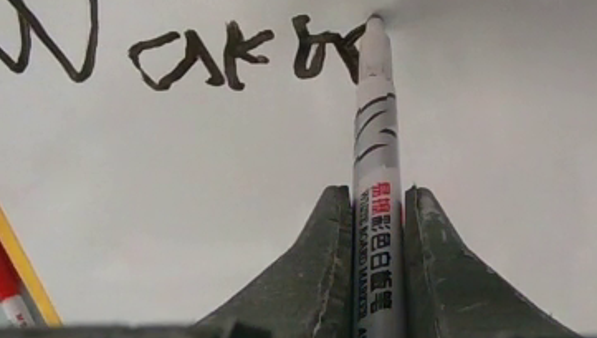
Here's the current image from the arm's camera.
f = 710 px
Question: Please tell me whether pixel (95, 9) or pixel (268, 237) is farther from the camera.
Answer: Pixel (268, 237).

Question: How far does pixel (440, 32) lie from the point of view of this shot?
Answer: 8 inches.

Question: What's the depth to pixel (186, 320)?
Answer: 12 inches.

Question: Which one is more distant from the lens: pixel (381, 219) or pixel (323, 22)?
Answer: Pixel (323, 22).

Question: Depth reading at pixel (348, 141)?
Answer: 9 inches.

